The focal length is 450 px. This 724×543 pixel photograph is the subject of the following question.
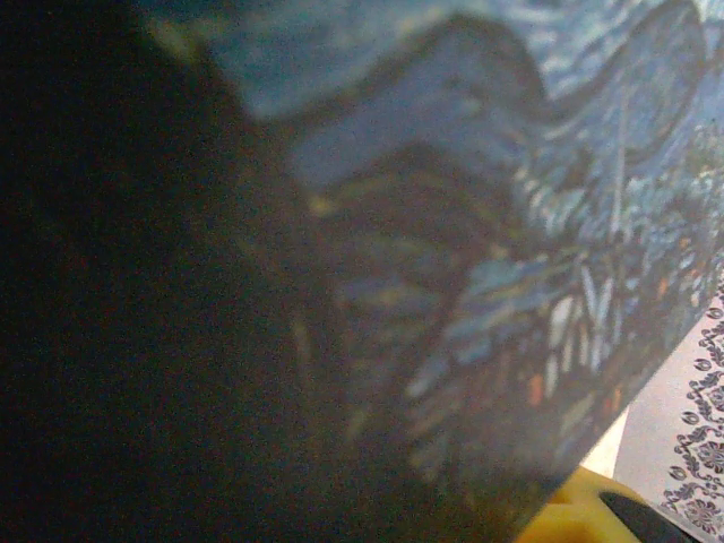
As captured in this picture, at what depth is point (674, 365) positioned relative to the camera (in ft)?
1.617

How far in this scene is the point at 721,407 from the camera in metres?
0.458

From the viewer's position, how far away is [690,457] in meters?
0.458

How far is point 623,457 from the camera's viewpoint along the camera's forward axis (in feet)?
1.613

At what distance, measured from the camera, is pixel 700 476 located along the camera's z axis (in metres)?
0.449

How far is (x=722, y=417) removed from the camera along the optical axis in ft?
1.492

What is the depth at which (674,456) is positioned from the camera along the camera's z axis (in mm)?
466

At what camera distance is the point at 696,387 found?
1.559ft
